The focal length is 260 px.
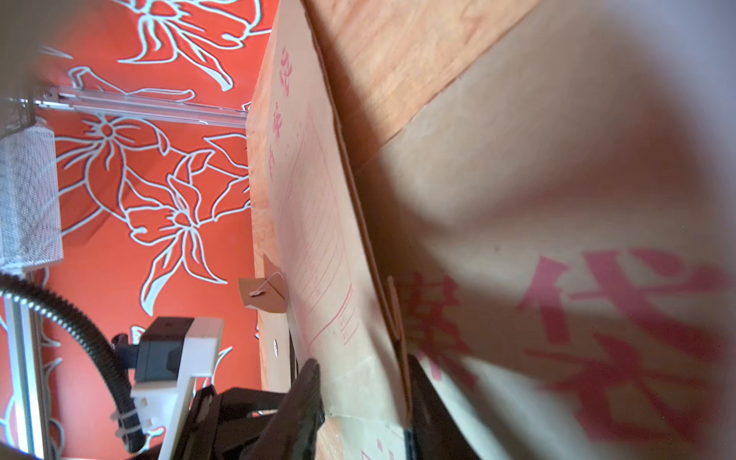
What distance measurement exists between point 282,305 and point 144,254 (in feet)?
1.651

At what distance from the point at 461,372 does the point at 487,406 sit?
10mm

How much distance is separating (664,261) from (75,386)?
87.5 centimetres

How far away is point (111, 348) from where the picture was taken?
6.59 inches

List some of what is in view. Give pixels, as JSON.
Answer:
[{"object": "file bag", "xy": [318, 246]}]

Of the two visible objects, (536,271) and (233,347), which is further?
(233,347)

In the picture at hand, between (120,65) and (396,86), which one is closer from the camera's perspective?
(396,86)

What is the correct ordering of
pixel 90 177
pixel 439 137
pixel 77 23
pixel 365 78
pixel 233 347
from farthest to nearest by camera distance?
pixel 233 347 → pixel 90 177 → pixel 77 23 → pixel 365 78 → pixel 439 137

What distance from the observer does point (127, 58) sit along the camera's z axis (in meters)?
0.436

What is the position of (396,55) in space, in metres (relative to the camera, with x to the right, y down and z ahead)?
(0.015, -0.062, 0.102)

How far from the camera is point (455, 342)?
0.282 feet

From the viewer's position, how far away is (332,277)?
0.146m

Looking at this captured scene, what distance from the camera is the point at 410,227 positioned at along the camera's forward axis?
0.101m

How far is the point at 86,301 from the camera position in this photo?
1.806 ft

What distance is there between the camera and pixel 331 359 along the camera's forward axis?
15.8 cm

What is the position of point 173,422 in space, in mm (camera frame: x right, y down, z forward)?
(-122, 121, 169)

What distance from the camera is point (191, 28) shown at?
37.2 cm

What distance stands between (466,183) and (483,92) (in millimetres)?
23
